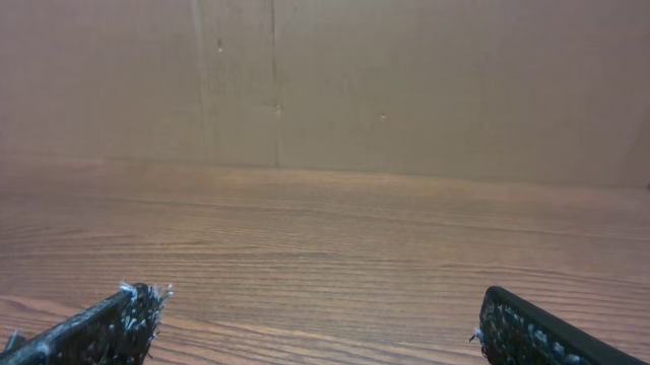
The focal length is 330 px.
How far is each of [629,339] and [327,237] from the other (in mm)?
314

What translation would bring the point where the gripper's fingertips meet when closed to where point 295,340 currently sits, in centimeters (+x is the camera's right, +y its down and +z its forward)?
(-2.4, 11.0, 20.2)

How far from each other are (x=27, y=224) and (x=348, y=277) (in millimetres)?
462

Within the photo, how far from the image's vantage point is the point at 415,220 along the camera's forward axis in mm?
479

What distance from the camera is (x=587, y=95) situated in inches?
20.86

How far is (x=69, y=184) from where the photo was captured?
0.587m

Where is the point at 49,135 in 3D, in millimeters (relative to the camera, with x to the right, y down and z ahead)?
(-586, -98, 701)

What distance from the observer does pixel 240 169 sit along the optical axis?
0.644m

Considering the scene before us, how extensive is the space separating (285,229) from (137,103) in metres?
0.425

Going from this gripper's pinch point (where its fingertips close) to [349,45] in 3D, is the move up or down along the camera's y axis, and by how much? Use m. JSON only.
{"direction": "up", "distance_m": 0.262}

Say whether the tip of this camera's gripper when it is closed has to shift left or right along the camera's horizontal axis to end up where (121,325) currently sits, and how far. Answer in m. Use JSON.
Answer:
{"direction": "left", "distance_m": 0.047}

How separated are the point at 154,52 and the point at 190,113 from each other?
122 mm

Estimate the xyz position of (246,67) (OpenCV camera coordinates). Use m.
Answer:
(-0.135, -0.203, 0.587)

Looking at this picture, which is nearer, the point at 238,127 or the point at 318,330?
the point at 318,330

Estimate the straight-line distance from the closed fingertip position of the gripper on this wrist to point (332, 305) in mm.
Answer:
256

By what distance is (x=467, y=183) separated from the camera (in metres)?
0.594

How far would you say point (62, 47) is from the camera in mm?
618

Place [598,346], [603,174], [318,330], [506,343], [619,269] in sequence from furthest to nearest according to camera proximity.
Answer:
[603,174] → [619,269] → [318,330] → [506,343] → [598,346]

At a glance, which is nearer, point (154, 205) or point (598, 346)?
point (598, 346)

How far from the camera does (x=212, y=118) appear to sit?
0.635 meters

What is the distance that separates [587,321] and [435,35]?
431mm

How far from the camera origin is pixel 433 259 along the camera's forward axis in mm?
400

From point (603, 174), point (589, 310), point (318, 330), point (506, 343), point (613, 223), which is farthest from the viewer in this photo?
point (603, 174)

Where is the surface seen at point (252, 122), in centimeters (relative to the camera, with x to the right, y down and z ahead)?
(-13.3, -11.2, 62.8)

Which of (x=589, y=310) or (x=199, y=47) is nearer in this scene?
(x=589, y=310)

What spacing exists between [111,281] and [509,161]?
2.075 feet

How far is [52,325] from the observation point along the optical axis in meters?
0.309
